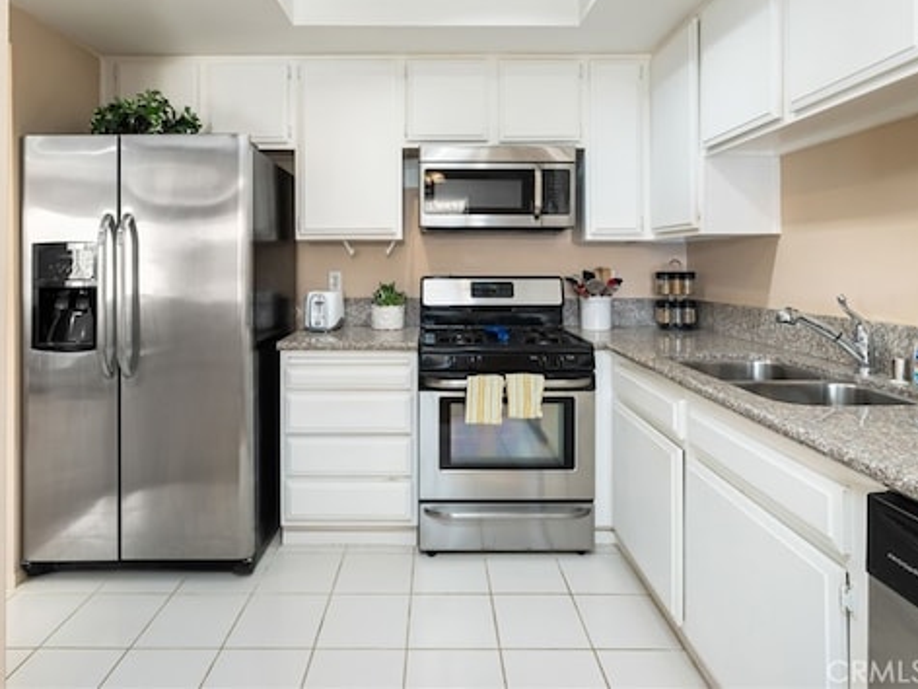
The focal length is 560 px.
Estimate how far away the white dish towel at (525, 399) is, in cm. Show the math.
Edge pixels: (525, 373), (525, 419)
True span ≈ 19.6 cm
Span in pixels = 419 - 373 = 46 px
Depth = focal length * true span / span in pixels = 560 * 19.6 / 46 = 238.6 cm
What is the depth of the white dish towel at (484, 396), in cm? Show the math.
Edge pixels: (484, 374), (484, 425)
True span ≈ 21.5 cm
Span in pixels = 425 - 374 = 51 px
Depth = focal length * true span / span in pixels = 560 * 21.5 / 51 = 236.1 cm
